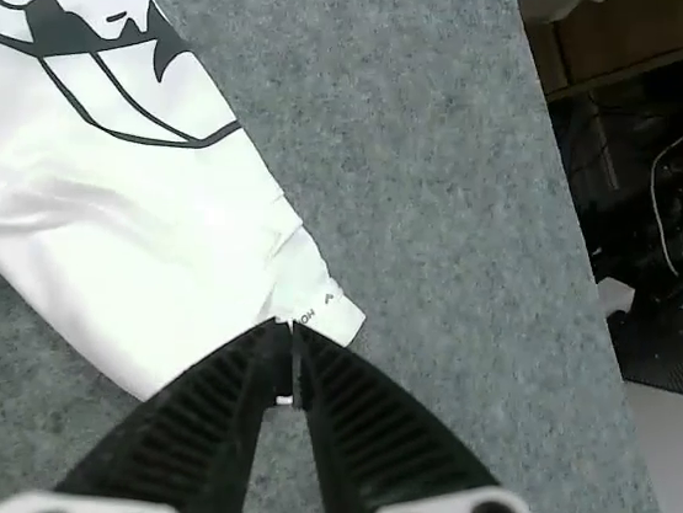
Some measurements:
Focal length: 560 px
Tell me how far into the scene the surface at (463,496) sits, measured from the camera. ~0.080 metres
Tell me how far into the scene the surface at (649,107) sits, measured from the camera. ~1.375 metres
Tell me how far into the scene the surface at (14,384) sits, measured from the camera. ~0.233 metres
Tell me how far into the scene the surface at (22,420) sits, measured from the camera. ~0.235 metres
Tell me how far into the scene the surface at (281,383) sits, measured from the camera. ~0.128 metres
